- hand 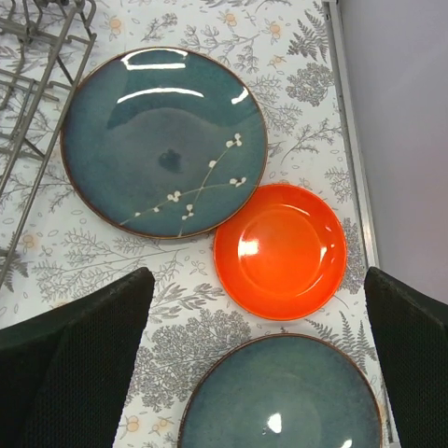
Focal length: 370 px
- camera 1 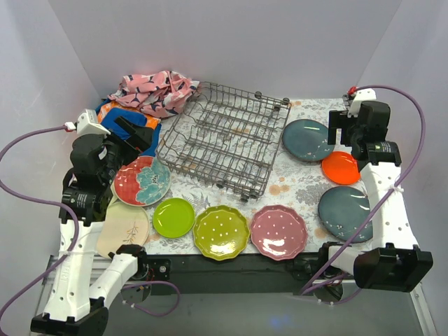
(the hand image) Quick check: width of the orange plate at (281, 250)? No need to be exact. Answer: I'd put it at 15 centimetres.
